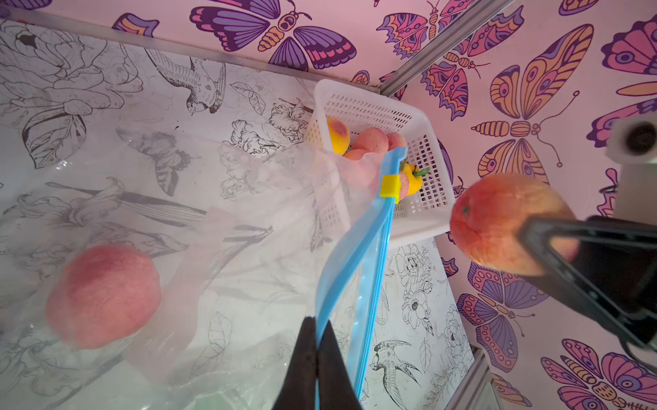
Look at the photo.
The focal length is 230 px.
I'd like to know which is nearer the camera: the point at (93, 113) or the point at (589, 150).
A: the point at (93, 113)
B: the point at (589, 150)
A
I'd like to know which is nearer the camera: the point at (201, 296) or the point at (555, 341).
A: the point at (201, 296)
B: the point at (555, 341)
A
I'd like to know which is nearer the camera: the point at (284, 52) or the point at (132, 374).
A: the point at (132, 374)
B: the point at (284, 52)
A
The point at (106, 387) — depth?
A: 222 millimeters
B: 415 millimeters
A
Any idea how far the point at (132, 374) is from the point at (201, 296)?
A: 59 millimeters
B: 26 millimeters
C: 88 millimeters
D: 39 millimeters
C
